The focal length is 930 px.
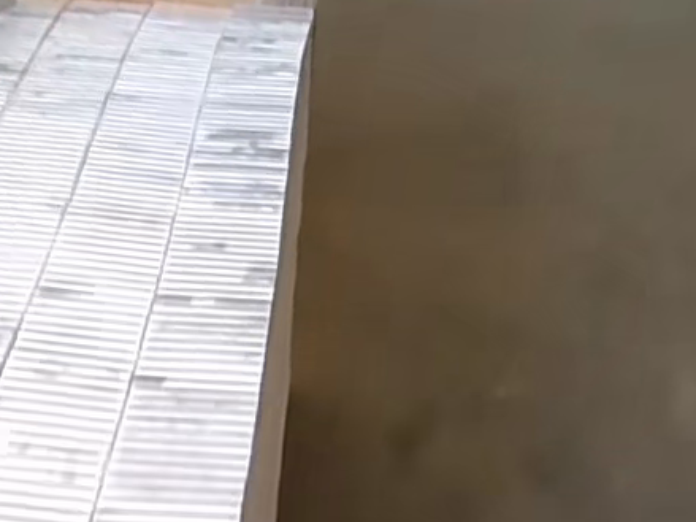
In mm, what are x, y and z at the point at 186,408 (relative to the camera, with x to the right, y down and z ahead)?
(-126, 115, 716)

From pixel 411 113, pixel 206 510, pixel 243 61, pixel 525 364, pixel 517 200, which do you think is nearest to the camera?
pixel 206 510

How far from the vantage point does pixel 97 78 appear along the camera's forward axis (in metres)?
1.062

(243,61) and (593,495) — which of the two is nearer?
(243,61)

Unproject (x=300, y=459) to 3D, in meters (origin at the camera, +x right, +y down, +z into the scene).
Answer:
(-0.091, 0.381, 1.772)

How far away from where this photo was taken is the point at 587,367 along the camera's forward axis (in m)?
1.854

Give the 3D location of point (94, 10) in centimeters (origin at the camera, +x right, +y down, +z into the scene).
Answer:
(-32.7, -32.2, 120.0)

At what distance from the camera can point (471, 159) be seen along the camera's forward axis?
2.236 metres

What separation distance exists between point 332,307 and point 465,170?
45.5 cm

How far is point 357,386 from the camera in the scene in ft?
6.730

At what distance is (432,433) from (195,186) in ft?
3.812

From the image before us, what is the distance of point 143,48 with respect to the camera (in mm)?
1117

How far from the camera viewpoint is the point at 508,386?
193.7cm

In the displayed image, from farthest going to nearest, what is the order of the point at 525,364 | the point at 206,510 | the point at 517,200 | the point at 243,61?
the point at 517,200
the point at 525,364
the point at 243,61
the point at 206,510

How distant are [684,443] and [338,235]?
94.4 cm

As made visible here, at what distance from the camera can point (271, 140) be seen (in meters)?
0.988

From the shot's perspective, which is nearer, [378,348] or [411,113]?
[378,348]

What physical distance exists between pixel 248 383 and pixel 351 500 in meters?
0.921

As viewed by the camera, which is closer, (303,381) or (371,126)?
(303,381)

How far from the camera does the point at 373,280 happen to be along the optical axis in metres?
2.171

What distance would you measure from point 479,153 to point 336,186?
37.0cm

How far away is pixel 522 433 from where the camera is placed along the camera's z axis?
1.873 m

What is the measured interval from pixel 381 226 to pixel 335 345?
34.4 centimetres
